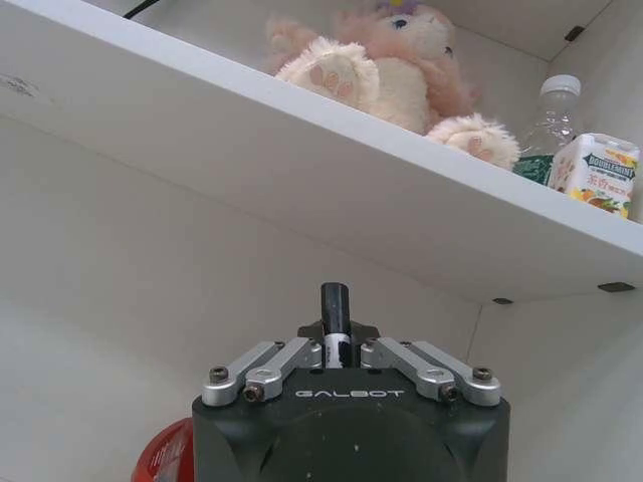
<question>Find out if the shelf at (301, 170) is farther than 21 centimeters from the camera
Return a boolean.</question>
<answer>true</answer>
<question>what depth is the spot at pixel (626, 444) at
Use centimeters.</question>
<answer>about 21.6 centimeters</answer>
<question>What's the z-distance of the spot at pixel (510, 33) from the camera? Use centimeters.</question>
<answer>about 49.4 centimeters</answer>
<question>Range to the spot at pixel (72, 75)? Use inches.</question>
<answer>about 10.2 inches</answer>
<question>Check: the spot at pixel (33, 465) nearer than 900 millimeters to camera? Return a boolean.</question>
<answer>true</answer>
